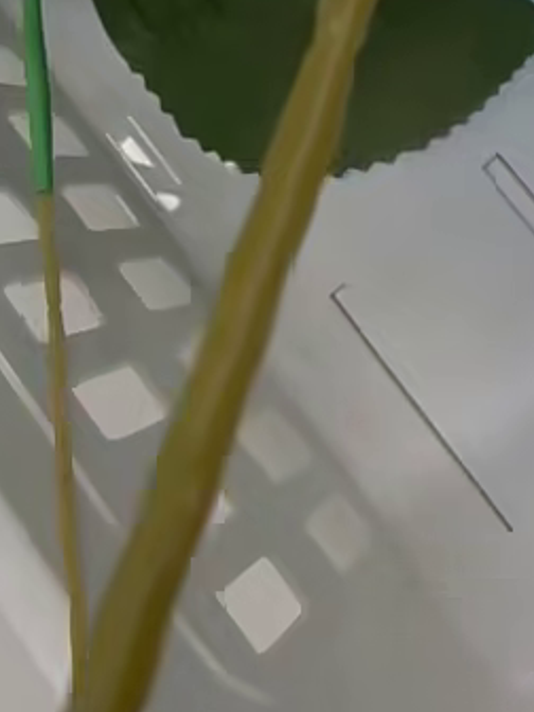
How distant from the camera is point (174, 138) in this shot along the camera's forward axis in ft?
0.757

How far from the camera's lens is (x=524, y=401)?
20.5cm

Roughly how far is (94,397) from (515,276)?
0.103m

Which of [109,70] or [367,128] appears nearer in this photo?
[367,128]

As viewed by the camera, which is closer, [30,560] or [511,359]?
[30,560]

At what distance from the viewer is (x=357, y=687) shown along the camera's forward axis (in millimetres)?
174

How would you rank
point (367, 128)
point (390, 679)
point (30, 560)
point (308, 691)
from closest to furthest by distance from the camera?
point (30, 560), point (308, 691), point (390, 679), point (367, 128)

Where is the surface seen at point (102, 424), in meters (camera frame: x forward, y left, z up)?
(0.168, 0.034, -0.014)

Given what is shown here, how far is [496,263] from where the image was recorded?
203 millimetres

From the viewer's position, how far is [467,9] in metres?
0.192

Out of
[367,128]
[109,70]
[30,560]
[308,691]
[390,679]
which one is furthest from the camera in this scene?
[109,70]

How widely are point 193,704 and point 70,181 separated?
13.5 cm

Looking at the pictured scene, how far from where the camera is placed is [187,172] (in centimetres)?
23.0

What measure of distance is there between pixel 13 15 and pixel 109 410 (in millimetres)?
140

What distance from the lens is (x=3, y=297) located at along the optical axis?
0.554 feet

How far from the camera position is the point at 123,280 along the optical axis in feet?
0.671

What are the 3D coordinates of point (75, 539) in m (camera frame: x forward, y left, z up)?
(0.146, 0.034, -0.033)

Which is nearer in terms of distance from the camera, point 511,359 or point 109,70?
point 511,359

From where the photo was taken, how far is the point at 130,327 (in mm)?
195

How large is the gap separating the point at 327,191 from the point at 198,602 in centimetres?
11.1

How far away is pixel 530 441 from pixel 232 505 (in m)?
0.075

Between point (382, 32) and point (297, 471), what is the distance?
106 millimetres

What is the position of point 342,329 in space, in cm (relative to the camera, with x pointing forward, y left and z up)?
(22.0, -1.9, 0.7)
